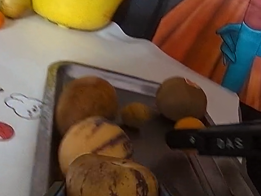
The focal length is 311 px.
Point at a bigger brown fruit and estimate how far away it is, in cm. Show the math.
Pixel: (87, 98)
Opposite edges: (55, 110), (116, 92)
Apparent span = sqrt((116 - 55)^2 + (110 - 92)^2) = 64 px
Physical span: about 5.5 cm
Distance = focal length * physical span / apparent span = 311 * 5.5 / 64 = 26.7 cm
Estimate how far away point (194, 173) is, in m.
0.29
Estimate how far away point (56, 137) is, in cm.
25.2
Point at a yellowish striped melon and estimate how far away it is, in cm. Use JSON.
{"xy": [111, 195], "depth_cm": 13.3}
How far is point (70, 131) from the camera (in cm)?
21.7
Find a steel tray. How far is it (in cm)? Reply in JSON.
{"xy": [42, 142], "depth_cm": 23.3}
